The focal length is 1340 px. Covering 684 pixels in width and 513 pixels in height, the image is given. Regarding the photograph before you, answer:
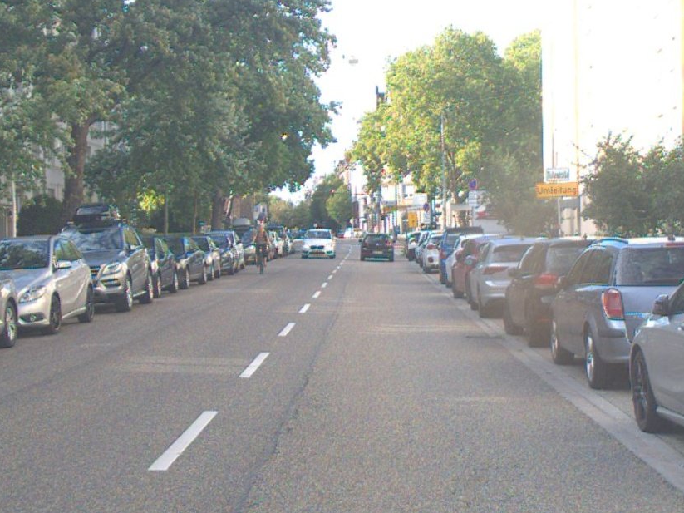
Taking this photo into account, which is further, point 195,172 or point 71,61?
point 195,172

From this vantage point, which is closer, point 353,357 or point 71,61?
point 353,357

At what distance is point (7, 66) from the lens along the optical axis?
137ft

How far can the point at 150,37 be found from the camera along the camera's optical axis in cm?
4331

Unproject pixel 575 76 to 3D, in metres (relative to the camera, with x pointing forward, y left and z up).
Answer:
(71.87, -12.61, 9.22)

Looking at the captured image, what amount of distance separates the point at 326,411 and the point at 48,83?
1270 inches

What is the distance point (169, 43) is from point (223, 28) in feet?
18.7

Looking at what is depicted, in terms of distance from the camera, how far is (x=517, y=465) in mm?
9036

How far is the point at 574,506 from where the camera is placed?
7.62 meters

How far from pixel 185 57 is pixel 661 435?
36.6 meters

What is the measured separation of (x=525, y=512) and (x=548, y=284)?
444 inches

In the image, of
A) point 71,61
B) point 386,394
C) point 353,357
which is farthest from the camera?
point 71,61

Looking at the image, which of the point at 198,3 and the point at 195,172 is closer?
the point at 198,3

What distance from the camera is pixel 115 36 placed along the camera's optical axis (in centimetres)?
4277

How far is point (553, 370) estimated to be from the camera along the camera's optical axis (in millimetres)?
15409

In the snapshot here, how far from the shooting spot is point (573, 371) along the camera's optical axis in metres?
15.4

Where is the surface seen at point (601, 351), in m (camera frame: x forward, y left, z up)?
(13.40, -2.60, -0.90)

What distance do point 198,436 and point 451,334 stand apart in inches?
455

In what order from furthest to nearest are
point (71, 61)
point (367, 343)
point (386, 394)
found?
point (71, 61), point (367, 343), point (386, 394)

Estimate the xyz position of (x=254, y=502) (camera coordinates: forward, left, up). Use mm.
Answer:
(7656, 493, -1331)

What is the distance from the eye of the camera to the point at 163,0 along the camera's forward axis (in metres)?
50.6

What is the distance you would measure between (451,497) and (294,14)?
41.4 m

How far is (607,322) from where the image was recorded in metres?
13.2
